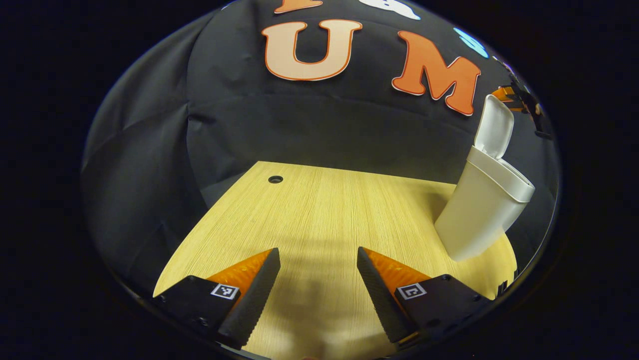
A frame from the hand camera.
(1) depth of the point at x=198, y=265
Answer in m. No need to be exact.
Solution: Estimated at 0.19 meters.
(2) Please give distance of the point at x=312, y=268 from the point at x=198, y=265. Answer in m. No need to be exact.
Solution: Just about 0.22 meters.
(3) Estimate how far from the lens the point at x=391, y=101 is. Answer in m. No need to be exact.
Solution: Maybe 0.38 meters.
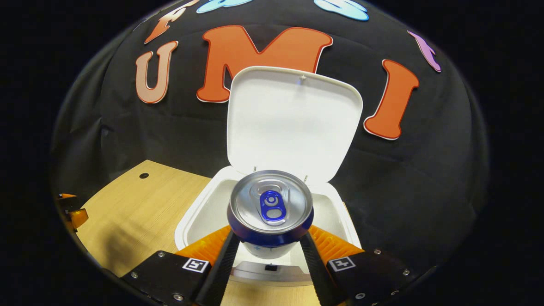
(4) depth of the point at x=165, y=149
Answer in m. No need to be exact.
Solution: Estimated at 0.55 meters.
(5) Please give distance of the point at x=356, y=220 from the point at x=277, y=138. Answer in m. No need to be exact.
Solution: Just about 0.68 meters.
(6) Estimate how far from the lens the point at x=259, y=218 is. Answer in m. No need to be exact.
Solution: Maybe 0.08 meters.
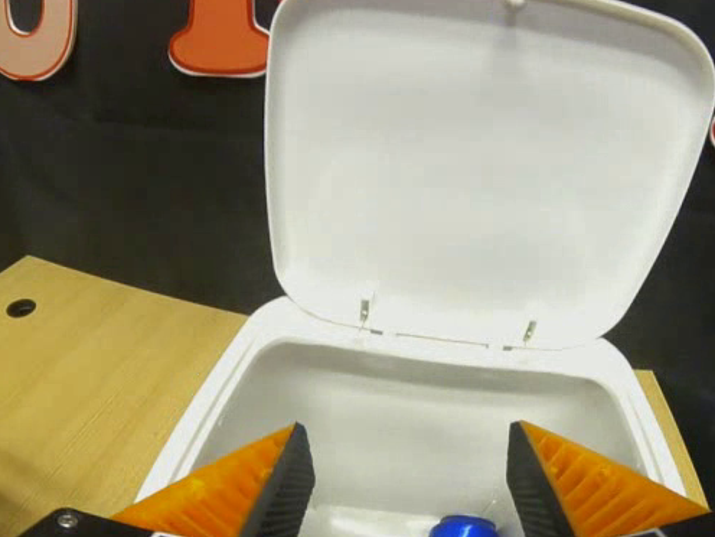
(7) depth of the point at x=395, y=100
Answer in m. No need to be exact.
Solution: Estimated at 0.17 meters.
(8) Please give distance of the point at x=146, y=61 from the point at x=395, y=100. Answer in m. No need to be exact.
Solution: Just about 0.34 meters.
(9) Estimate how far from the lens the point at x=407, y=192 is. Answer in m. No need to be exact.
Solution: Maybe 0.19 meters.
